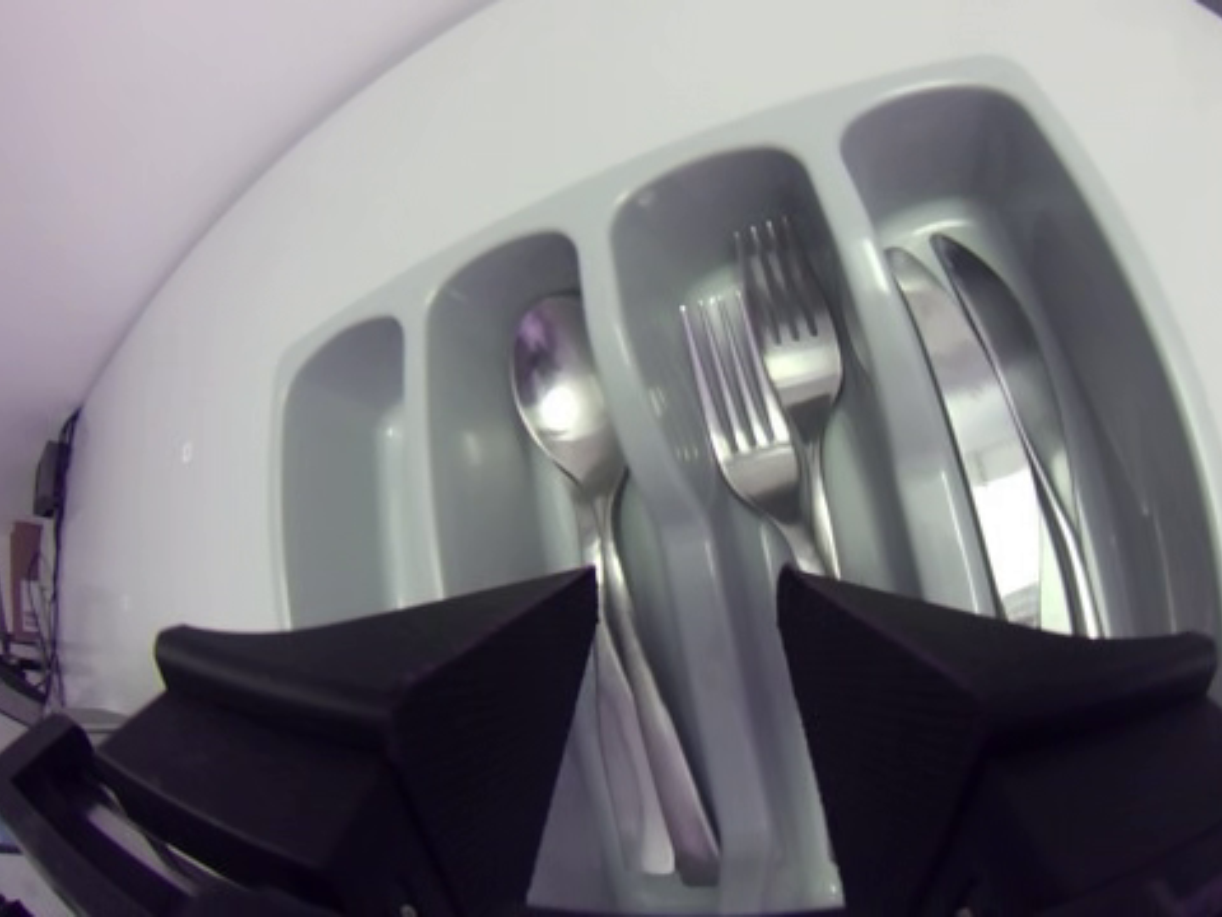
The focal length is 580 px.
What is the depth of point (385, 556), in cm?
21.4
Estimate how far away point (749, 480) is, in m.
0.170
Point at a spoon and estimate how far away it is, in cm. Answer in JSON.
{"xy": [556, 380], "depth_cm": 18.1}
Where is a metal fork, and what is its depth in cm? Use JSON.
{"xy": [749, 431], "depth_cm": 17.0}
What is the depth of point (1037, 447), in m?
0.148
